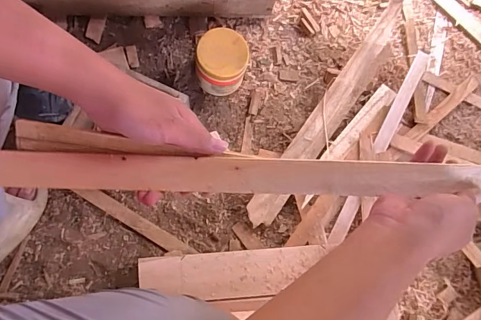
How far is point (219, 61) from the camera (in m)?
0.70
